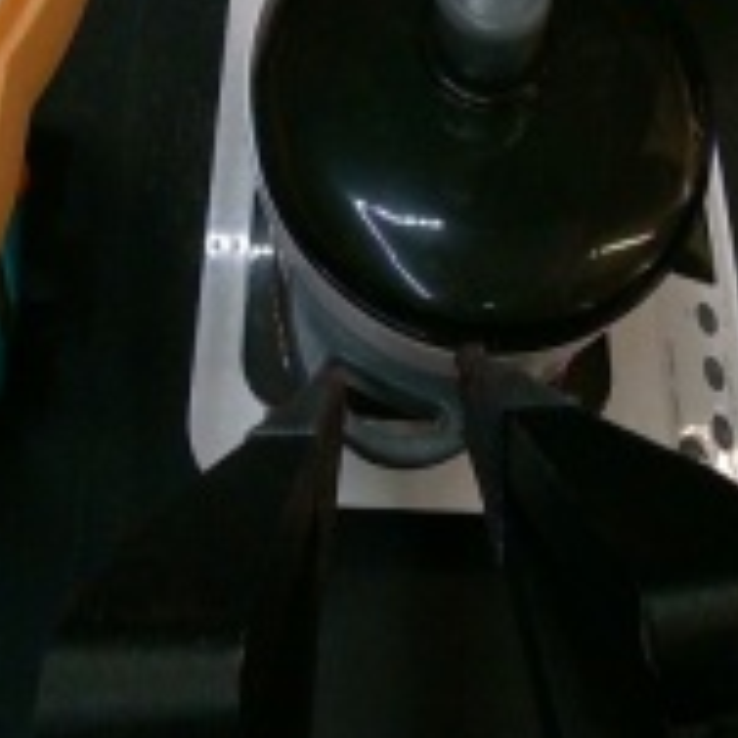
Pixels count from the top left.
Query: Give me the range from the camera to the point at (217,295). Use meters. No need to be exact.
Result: about 0.27 meters
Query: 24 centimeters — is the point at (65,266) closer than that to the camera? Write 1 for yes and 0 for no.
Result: 0
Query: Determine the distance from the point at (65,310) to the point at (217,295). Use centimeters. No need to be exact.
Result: about 8 centimeters
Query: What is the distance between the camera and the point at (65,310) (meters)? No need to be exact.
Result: about 0.32 meters
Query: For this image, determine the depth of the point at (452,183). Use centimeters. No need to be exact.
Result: about 18 centimeters
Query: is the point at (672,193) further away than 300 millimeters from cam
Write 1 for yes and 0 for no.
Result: 0
